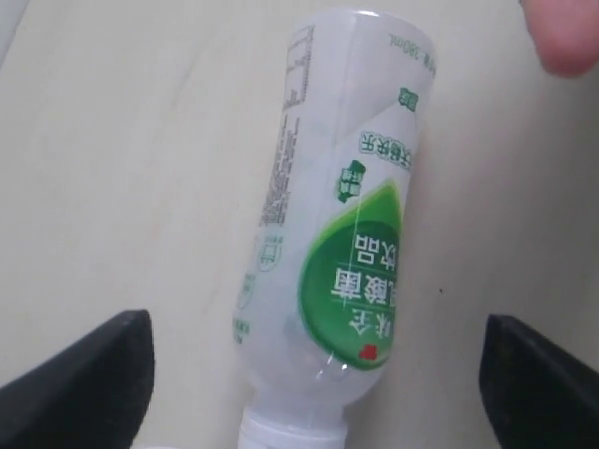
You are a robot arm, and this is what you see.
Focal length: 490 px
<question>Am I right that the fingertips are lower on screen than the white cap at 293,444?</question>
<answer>No.</answer>
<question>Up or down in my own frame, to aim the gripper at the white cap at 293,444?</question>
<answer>Down.</answer>
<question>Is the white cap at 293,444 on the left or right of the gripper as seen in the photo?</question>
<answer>Left.</answer>
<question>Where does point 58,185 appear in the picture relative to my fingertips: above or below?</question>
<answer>Above.</answer>
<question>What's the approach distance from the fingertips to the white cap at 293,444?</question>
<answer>3.3 centimeters.</answer>
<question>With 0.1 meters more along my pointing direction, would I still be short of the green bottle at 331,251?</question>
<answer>No.</answer>
